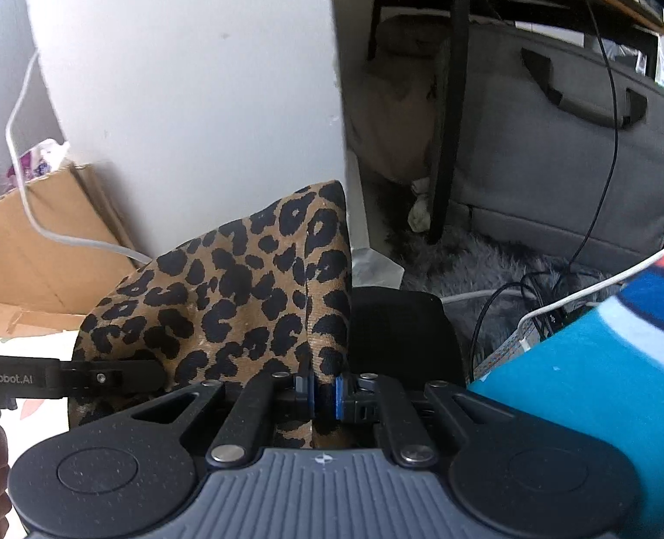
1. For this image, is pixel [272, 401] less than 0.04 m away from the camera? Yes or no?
no
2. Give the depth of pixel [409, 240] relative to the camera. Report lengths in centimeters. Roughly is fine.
39
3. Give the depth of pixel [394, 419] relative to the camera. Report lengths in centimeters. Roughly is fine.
7
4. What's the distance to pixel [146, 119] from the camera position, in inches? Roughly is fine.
7
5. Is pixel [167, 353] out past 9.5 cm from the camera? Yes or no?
yes
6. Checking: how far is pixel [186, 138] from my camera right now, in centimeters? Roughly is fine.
19
